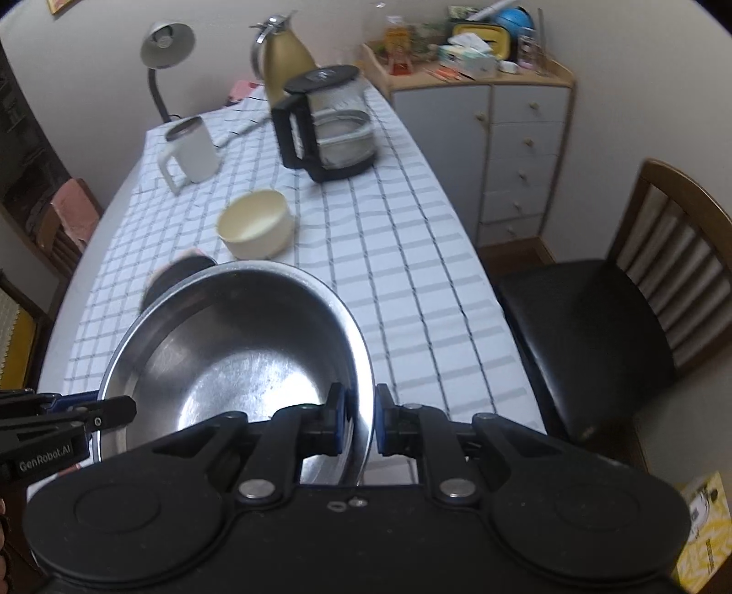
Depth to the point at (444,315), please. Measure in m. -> 0.377 metres
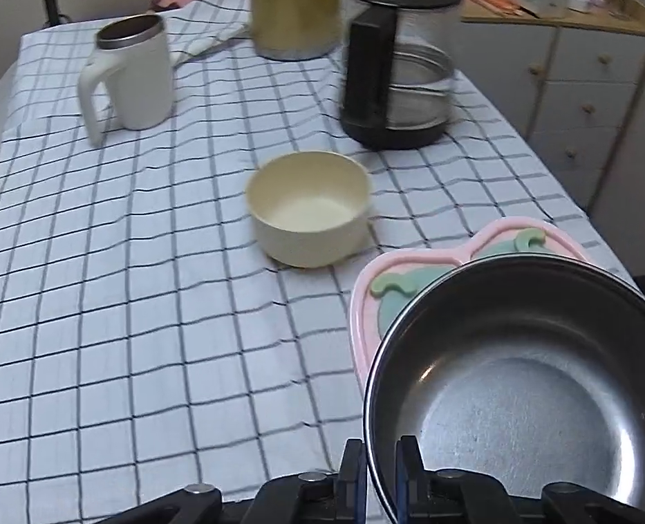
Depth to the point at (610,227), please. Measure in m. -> 1.267 metres
